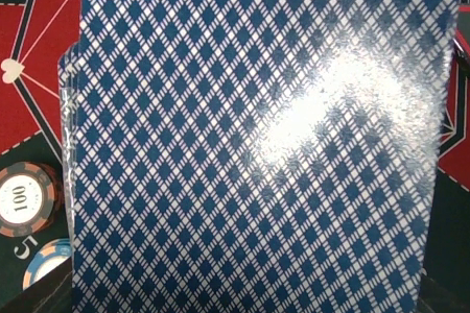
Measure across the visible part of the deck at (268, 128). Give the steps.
Actual size ≈ 6.1 cm
Opposite edges: (63, 128), (439, 128)
Size in pixels = 439 - 63 = 376 px
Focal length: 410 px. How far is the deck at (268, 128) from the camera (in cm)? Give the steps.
Depth = focal length * actual size / size in pixels = 410 * 6.1 / 376 = 6.7 cm
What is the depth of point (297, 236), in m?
0.065
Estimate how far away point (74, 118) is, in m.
0.071
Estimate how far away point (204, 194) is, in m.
0.067
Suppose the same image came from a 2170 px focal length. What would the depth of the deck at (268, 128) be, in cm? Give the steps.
Depth = focal length * actual size / size in pixels = 2170 * 6.1 / 376 = 35.2 cm
